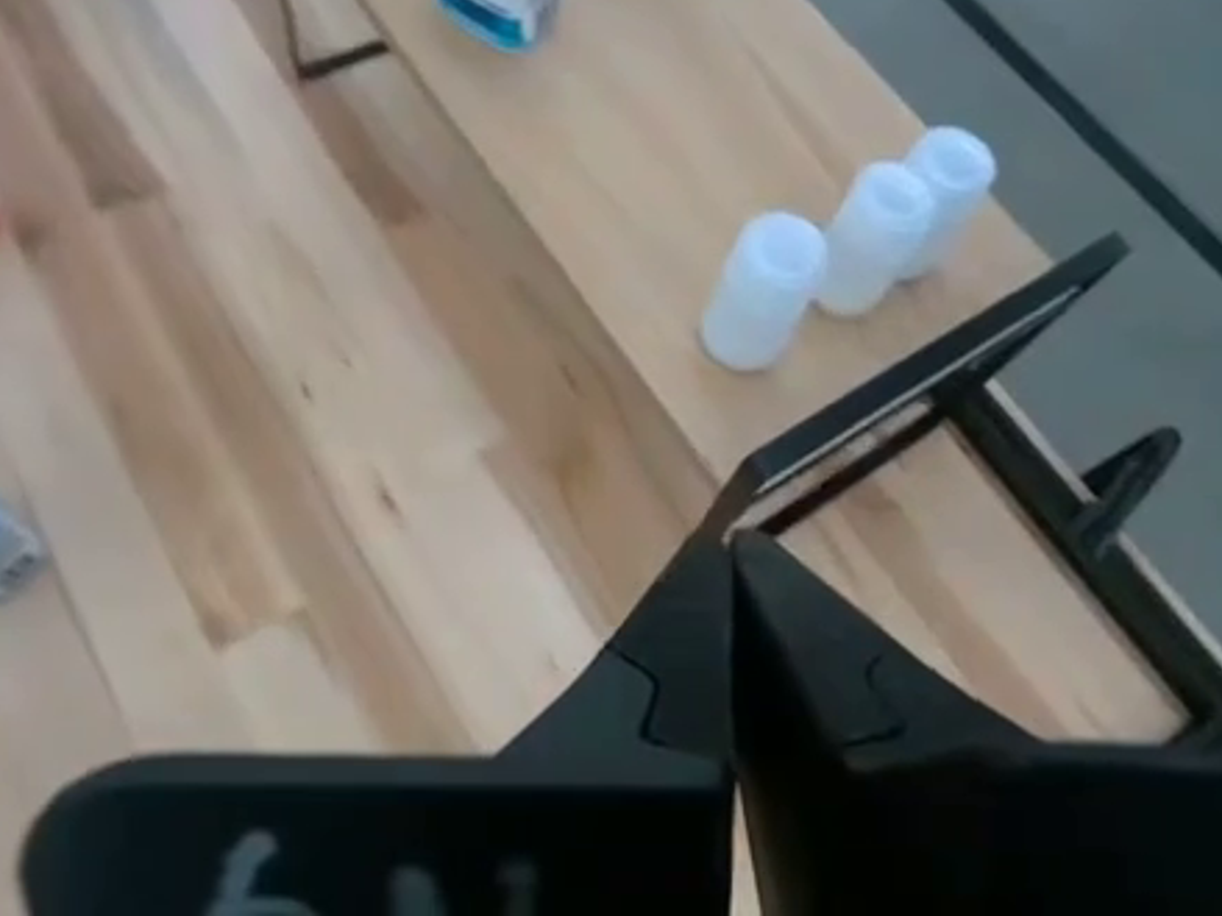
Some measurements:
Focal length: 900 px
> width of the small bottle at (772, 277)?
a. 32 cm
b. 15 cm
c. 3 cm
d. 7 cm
c
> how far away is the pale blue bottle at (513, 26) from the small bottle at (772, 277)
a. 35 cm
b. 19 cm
b
